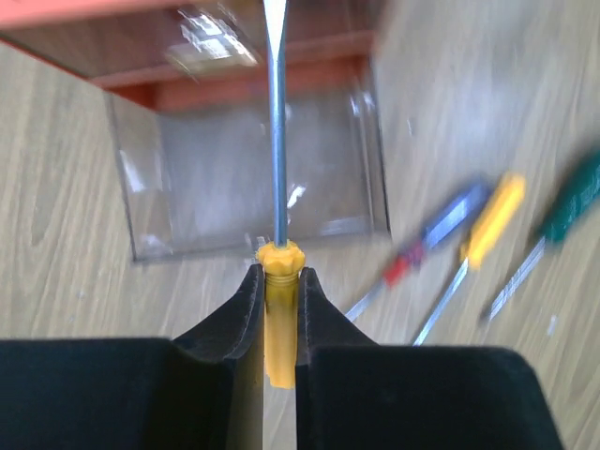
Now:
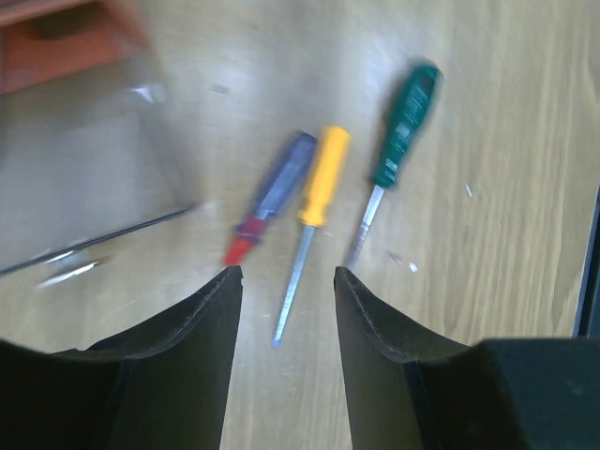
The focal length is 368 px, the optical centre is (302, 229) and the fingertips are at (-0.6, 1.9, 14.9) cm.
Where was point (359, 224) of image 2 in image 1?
[511, 275]
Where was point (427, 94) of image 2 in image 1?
out of view
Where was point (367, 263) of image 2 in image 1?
[509, 311]
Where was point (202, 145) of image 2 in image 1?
[387, 168]
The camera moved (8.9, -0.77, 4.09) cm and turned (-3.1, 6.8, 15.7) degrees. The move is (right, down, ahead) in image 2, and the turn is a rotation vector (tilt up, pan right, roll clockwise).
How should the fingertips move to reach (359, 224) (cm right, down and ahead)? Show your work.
In image 1: (511, 275)
Lens distortion: small
With the camera's turn undone = (511, 275) rotated by (3.1, -6.8, -15.7) degrees = (459, 204)
Shift in x = 459 - 359 = 100 px
Pixels from centre = 459 - 302 = 157 px
Depth = (focal length * move right - pixels from centre * move ahead) / shift = (368 * 8.9 - 157 * 4.09) / 100 = (3275.2 - 642.13) / 100 = 2633.07 / 100 = 26.3 cm
Right of the camera = (x - centre x) * depth / focal length = (359 - 302) * 26.3 / 368 = 4.1 cm
Down from the camera = (y - centre y) * depth / focal length = (224 - 229) * 26.3 / 368 = -0.4 cm
Offset = (right, down, depth) - fingertips = (4.1, -0.4, 26.3) - (-0.6, 1.9, 14.9) = (4.7, -2.3, 11.4) cm
Between the fingers? no
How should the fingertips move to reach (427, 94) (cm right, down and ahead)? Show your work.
In image 1: out of view, so can't triangulate
Depth: about 24.1 cm
Right of the camera = (x - centre x) * depth / focal length = (427 - 302) * 24.1 / 368 = 8.2 cm
Down from the camera = (y - centre y) * depth / focal length = (94 - 229) * 24.1 / 368 = -8.8 cm
Offset = (right, down, depth) - fingertips = (8.2, -8.8, 24.1) - (-0.6, 1.9, 14.9) = (8.8, -10.7, 9.2) cm
Between the fingers? no
